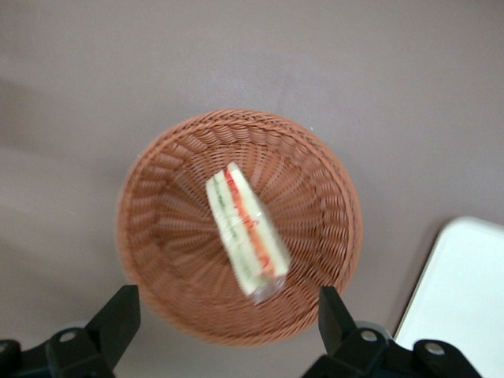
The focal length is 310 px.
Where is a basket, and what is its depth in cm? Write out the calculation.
Pixel: (174, 256)
Edges: (157, 313), (318, 139)
Size in the image = √((318 − 157)² + (313 − 139)²) = 237 px
Physical size ≈ 28.7 cm
Depth = focal length × physical size / size in the image = 310 × 28.7 / 237 = 37.5 cm
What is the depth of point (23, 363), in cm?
9.8
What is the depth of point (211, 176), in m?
0.387
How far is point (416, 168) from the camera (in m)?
0.400
